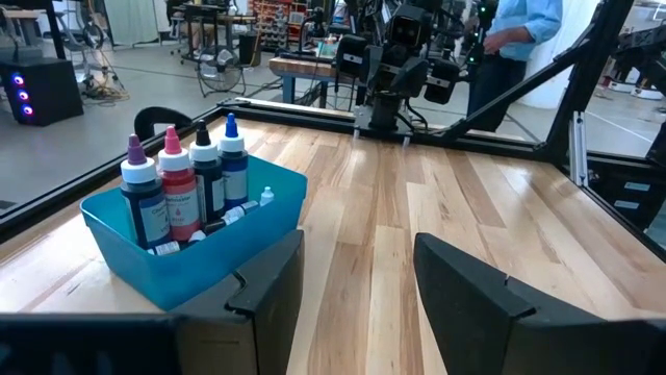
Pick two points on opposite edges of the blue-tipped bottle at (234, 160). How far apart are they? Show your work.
Real span ≈ 2.8 cm
Opposite edges: (222, 162), (247, 159)
Span in pixels = √((247 - 222)² + (162 - 159)²) = 25 px
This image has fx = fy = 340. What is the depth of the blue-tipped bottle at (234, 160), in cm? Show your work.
Distance = focal length · real span / span in pixels = 340 · 2.8 / 25 = 38.1 cm
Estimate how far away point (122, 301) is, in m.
0.287
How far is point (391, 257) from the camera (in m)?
0.382
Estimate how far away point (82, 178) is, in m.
0.436
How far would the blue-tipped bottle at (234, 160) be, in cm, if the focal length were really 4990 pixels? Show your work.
Distance = focal length · real span / span in pixels = 4990 · 2.8 / 25 = 558.9 cm
